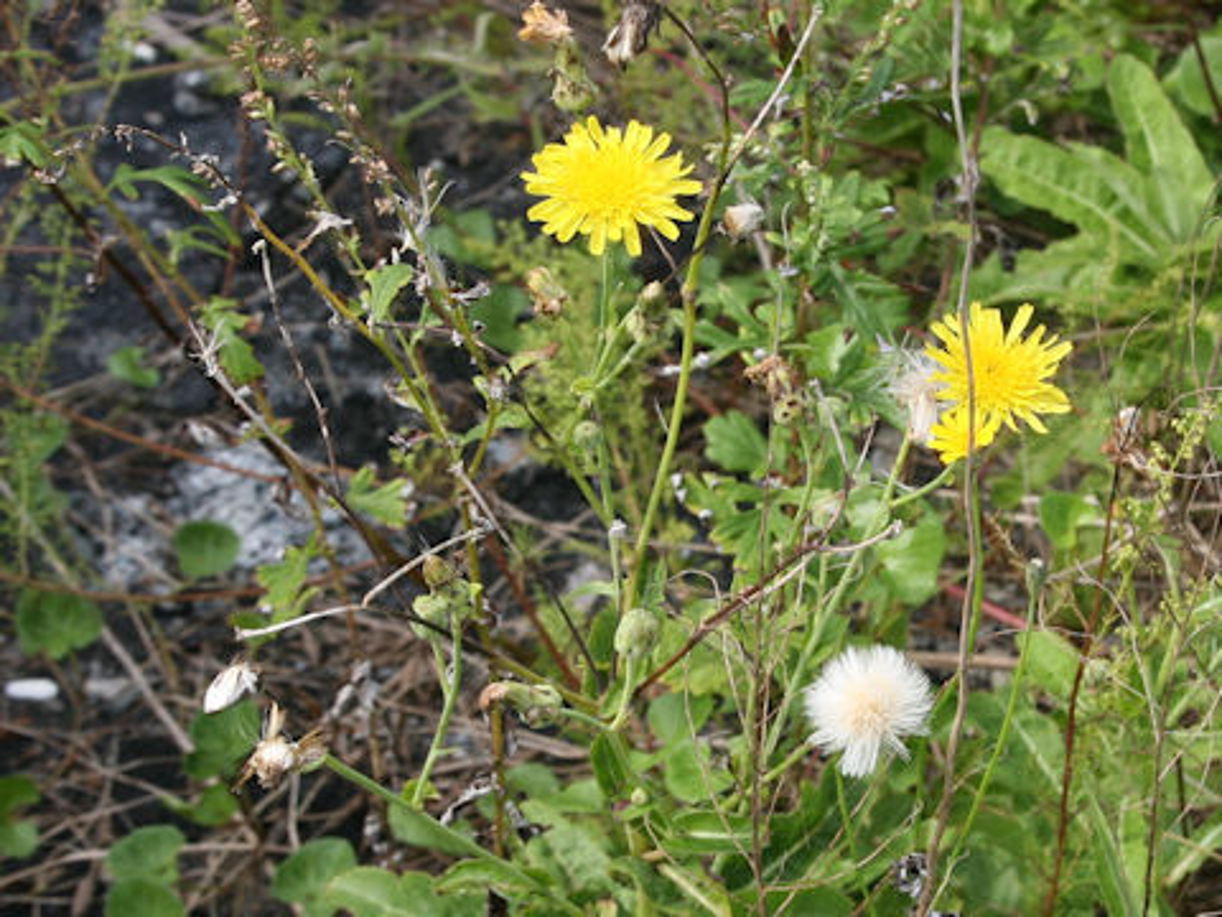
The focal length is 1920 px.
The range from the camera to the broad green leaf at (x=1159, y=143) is 61 centimeters.
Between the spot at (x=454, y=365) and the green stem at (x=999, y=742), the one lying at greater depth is the spot at (x=454, y=365).
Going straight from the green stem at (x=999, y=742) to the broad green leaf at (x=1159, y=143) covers 30 centimeters.
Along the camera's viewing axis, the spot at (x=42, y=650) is 60 centimeters out.
